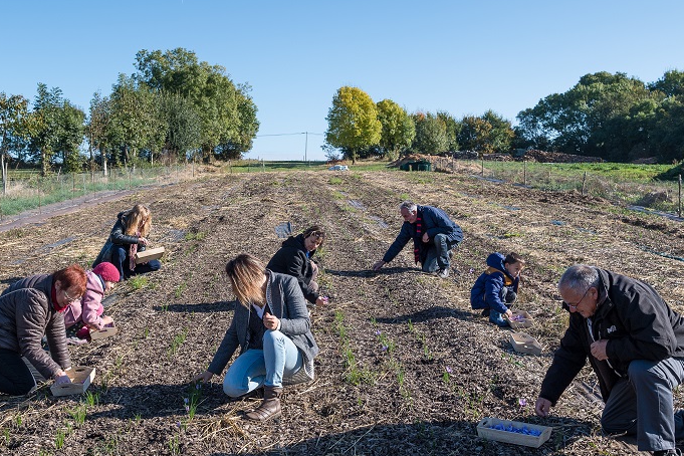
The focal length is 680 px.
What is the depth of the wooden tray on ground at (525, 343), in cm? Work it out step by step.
Endpoints: (509, 339), (542, 348)
Actual span ≈ 37.6 cm
Apparent span = √((542 - 509)² + (348 - 339)²) = 34 px
Depth = focal length × actual span / apparent span = 680 × 37.6 / 34 = 752.0 cm
